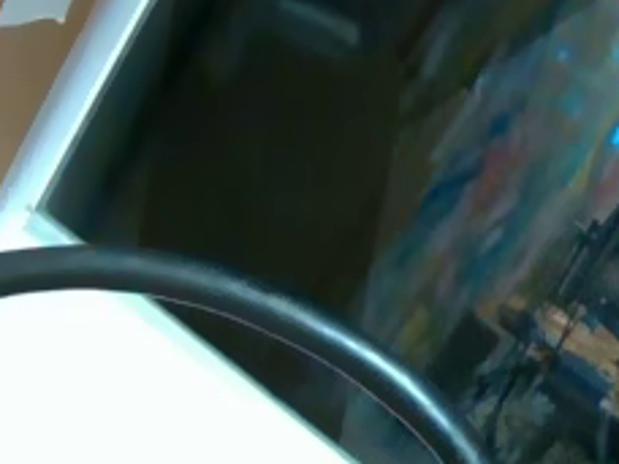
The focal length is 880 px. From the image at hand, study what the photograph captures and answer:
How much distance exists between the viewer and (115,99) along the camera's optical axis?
732 mm

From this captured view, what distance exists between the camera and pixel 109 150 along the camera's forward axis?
754 millimetres

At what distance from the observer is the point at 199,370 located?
2.252 ft

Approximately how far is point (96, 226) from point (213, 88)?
143 mm

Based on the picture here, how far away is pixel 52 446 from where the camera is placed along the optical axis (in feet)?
2.416

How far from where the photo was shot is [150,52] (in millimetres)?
728

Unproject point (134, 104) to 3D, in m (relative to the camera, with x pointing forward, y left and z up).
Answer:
(0.746, 0.128, 0.098)

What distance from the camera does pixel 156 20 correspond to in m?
0.714

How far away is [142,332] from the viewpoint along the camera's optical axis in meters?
0.703

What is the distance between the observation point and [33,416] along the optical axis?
742 mm

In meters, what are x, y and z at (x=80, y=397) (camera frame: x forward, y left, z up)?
(0.725, 0.167, -0.127)

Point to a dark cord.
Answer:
(207, 299)
